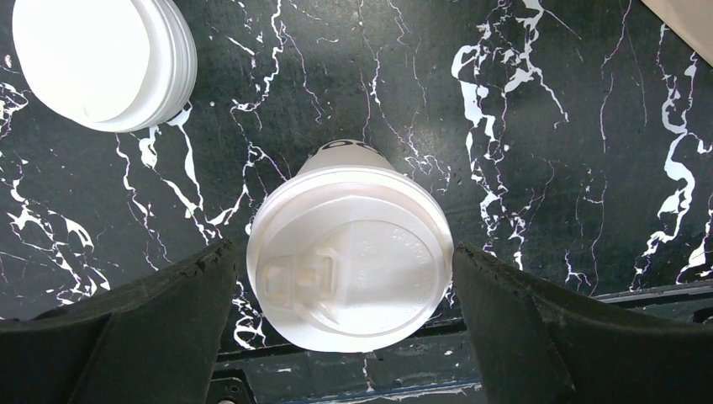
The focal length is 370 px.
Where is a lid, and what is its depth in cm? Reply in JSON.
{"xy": [82, 48], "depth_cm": 18.7}
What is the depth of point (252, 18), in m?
0.214
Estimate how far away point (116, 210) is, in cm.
26.2
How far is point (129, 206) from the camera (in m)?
0.261
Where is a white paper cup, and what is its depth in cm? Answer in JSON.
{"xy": [350, 244], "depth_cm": 14.0}
